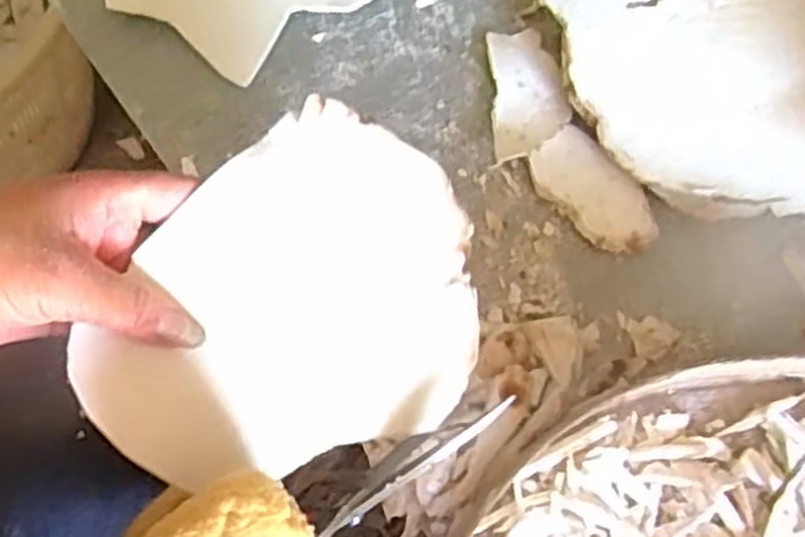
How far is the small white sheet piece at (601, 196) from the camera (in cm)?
40.7
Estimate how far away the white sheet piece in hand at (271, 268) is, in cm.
32.2
